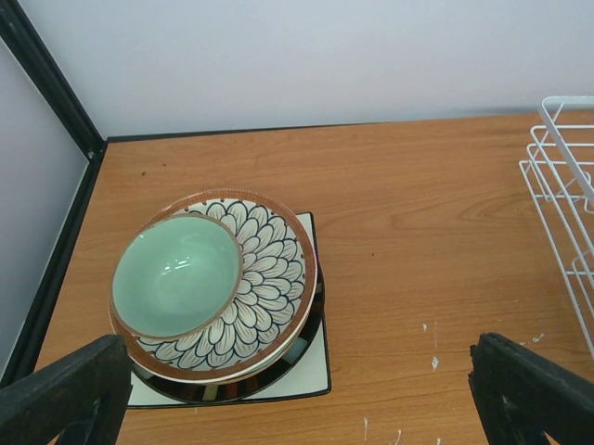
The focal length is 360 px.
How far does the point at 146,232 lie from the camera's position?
0.347 meters

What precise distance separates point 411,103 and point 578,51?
24.0cm

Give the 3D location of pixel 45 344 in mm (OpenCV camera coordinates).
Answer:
(-275, 134, 399)

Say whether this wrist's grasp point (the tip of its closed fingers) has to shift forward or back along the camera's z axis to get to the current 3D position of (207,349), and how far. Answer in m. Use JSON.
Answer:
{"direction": "forward", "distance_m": 0.245}

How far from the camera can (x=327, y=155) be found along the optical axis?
0.555 meters

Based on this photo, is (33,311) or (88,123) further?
(88,123)

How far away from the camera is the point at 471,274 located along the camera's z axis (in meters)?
0.430

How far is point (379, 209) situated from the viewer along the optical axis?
0.490 meters

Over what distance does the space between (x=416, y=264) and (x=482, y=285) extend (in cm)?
7.7

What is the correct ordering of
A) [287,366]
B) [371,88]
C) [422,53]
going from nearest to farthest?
[287,366]
[422,53]
[371,88]

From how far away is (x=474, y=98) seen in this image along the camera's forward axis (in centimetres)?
58.4

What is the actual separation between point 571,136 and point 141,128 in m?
0.692

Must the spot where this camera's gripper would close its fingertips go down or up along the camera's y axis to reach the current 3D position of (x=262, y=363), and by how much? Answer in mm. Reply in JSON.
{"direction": "down", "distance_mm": 96}

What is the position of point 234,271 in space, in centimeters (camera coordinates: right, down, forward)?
(-5.4, 4.3, 32.7)

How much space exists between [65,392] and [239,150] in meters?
0.520

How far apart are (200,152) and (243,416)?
38.1 cm

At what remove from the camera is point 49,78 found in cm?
50.5

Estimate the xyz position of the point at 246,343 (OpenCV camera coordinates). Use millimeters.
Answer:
(-45, 112, 339)

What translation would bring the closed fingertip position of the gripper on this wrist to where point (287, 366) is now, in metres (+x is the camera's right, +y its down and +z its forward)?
(-0.008, 0.100, 0.247)

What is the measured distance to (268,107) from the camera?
584 mm

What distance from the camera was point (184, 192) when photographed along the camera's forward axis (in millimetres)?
520

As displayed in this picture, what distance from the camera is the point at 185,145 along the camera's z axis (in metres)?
0.577

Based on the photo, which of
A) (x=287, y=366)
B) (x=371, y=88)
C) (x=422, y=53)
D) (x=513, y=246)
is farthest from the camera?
(x=371, y=88)

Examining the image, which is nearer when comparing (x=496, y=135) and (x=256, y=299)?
(x=256, y=299)

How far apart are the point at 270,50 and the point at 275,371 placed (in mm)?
417

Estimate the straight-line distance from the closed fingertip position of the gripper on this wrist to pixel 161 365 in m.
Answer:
0.267

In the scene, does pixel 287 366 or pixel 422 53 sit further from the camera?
pixel 422 53
